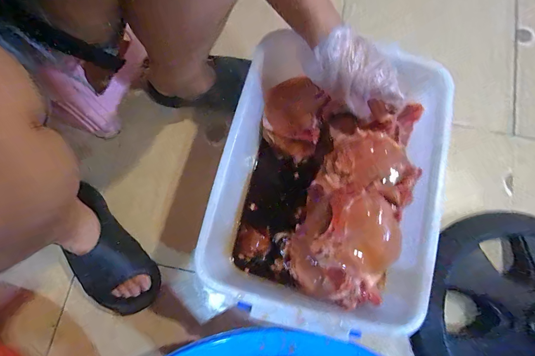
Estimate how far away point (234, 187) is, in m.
0.366
